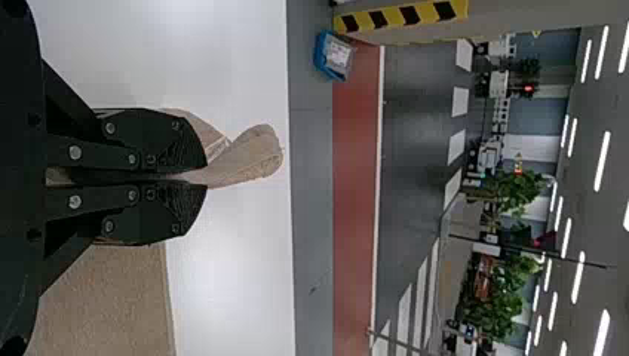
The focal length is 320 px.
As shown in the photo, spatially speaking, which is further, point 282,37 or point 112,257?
point 282,37

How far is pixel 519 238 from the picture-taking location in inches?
231.92

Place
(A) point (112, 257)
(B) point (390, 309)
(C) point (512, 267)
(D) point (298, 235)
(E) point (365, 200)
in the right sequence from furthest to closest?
(C) point (512, 267) → (B) point (390, 309) → (E) point (365, 200) → (D) point (298, 235) → (A) point (112, 257)

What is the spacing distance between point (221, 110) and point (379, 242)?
11.001 ft

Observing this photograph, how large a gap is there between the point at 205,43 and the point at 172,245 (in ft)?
0.716

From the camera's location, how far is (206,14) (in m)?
0.339

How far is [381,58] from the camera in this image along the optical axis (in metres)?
2.982

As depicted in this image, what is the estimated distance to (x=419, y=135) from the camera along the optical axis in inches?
172.91

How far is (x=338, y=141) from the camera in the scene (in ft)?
8.226

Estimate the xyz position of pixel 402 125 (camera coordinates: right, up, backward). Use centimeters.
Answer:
(102.4, 59.7, -373.5)

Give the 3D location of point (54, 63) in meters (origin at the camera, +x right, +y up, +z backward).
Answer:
(-0.195, 0.085, -0.238)

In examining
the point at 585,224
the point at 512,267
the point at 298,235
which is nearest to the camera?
the point at 298,235

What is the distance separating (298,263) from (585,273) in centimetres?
763.5

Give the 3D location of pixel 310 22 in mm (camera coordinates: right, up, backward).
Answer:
(-23, 904, -1881)

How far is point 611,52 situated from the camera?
7.285m

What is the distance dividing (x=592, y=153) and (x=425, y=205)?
5609mm

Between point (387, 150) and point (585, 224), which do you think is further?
point (585, 224)

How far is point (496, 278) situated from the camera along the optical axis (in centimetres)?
1161.6

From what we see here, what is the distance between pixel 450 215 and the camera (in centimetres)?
689.0

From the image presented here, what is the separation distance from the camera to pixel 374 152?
10.253 feet

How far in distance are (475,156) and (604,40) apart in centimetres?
408.9

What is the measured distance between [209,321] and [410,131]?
12.899ft

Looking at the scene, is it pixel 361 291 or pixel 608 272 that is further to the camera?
pixel 608 272
